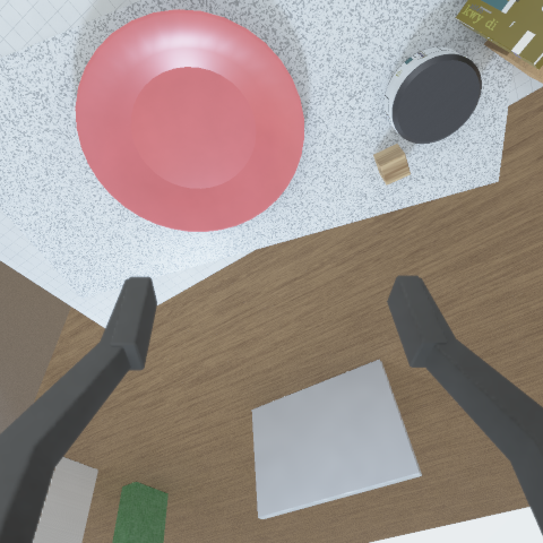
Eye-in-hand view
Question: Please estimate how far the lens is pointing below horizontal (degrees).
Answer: 47

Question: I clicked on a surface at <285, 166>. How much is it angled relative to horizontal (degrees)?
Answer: 26

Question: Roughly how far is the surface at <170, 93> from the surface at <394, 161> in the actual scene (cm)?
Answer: 25

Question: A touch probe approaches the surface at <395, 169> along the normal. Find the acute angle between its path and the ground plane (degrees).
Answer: 90

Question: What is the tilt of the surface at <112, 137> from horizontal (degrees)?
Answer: 24

